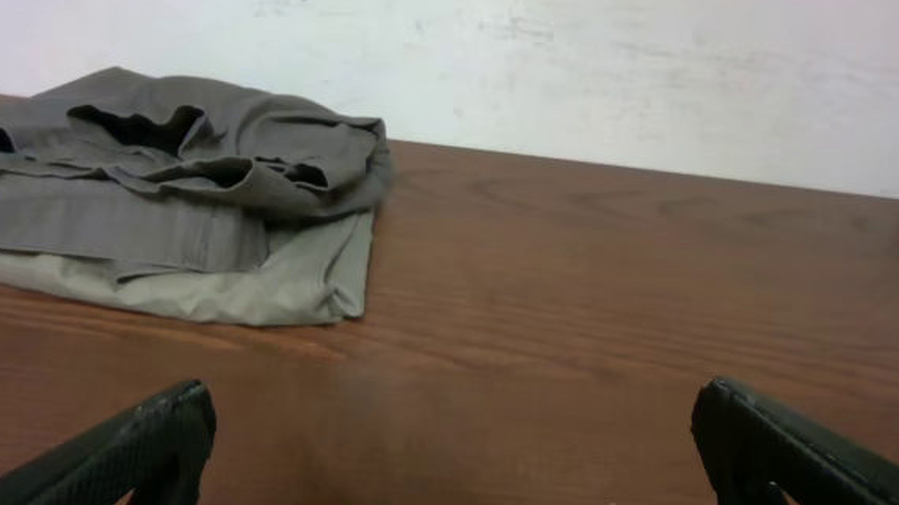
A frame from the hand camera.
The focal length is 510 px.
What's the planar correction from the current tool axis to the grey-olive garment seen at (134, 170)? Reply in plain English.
It's 8.1 inches left and 1.5 inches down.
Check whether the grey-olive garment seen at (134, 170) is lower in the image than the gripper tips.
No.
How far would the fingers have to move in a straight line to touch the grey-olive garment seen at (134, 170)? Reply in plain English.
roughly 12.4 inches
